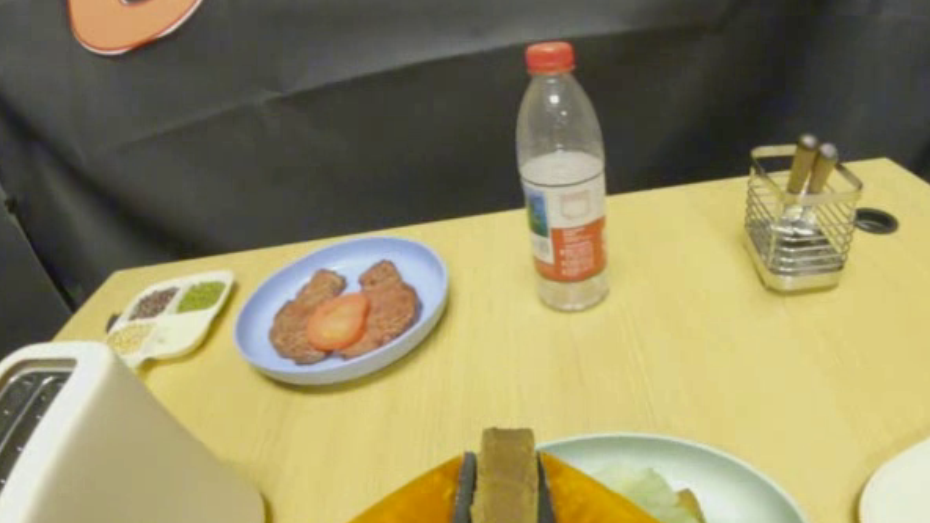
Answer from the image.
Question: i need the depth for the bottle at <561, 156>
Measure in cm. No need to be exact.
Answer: It's about 34cm away.

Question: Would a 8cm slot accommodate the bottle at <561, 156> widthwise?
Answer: Yes

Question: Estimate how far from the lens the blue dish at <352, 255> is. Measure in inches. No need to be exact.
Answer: I'd estimate 20in.

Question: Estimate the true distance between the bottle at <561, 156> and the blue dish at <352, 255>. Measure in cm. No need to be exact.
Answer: They're about 27cm apart.

